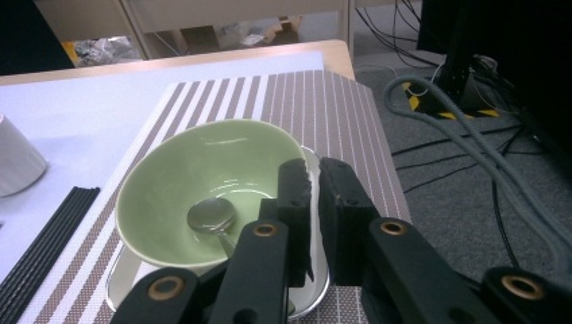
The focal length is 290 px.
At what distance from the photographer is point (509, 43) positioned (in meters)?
1.188

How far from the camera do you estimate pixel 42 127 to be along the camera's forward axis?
395 mm

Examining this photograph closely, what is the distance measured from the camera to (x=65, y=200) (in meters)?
0.283

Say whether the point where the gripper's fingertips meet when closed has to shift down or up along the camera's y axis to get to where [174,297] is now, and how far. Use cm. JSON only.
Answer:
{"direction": "down", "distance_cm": 1.8}

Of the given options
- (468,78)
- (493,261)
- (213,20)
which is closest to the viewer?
(493,261)

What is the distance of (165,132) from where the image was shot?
0.348 metres

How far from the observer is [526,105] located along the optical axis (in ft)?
3.764

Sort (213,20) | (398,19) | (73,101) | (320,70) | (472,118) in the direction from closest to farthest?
(320,70), (73,101), (472,118), (213,20), (398,19)

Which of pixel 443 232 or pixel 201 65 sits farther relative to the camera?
pixel 443 232

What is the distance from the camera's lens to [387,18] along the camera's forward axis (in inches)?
81.12

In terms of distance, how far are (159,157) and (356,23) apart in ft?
7.083

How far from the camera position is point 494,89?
132.8 cm

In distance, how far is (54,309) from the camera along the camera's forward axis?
0.685ft

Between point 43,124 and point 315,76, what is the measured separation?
14.88 inches

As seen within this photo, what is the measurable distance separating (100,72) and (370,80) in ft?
4.482

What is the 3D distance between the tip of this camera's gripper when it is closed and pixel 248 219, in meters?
0.126

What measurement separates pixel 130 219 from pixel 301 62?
1.078 ft

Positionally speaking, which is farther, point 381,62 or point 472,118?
point 381,62

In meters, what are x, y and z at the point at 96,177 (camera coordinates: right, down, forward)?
(-0.199, 0.016, 0.306)

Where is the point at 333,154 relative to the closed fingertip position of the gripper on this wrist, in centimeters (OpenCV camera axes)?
(3.8, -1.4, 17.2)

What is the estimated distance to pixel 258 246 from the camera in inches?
2.47

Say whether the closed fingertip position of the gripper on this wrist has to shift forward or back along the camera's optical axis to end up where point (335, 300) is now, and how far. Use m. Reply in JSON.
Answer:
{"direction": "forward", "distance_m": 0.076}

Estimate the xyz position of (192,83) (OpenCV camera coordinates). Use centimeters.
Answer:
(-13.6, -11.6, 42.6)

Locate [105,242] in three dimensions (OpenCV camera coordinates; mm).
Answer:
(-151, 67, 245)

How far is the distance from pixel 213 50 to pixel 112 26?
0.600 metres

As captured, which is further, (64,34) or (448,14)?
(64,34)

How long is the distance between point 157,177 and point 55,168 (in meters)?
0.199
